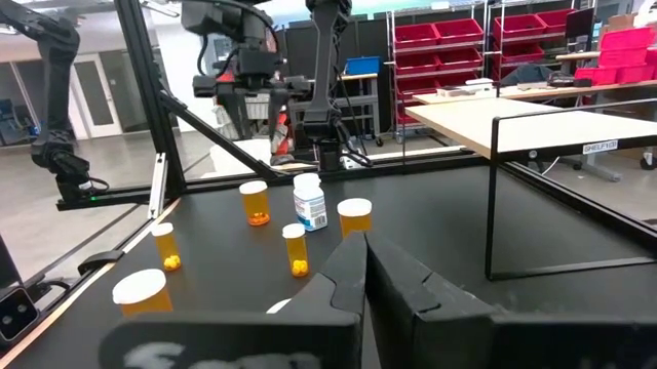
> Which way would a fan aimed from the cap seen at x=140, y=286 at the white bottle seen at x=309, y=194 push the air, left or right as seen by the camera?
right
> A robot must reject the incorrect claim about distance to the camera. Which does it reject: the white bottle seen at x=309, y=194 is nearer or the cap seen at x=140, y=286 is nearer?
the white bottle is nearer
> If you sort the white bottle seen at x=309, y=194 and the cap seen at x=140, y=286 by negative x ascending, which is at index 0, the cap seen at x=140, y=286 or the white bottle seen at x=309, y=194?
the white bottle
